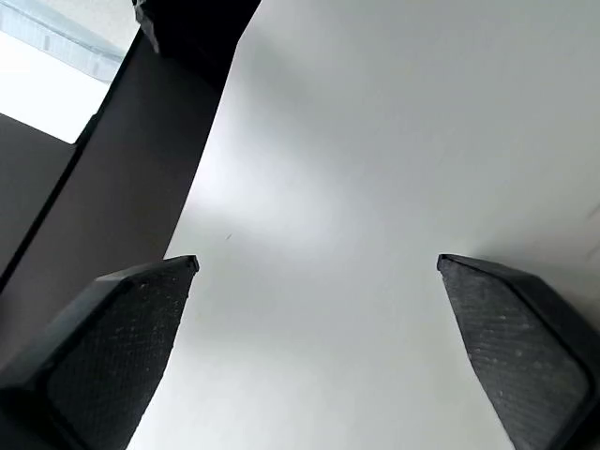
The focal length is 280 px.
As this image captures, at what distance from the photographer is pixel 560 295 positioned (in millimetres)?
73

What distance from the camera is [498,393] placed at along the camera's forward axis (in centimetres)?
7.2

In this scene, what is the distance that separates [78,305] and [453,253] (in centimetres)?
10.4

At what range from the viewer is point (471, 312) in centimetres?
7.7

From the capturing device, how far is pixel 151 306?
0.073 meters

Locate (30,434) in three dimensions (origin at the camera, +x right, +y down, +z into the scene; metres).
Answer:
(-0.044, 0.030, 0.043)

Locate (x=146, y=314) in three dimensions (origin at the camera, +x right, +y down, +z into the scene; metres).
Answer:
(-0.040, 0.018, 0.071)

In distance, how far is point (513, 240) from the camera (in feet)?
0.270

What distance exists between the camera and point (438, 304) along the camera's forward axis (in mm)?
95

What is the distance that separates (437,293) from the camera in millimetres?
96

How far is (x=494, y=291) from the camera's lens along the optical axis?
0.068 m

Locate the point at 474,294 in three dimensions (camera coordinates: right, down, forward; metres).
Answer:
(0.044, 0.014, 0.075)

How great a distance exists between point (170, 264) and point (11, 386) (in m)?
0.047

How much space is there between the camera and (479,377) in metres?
0.080
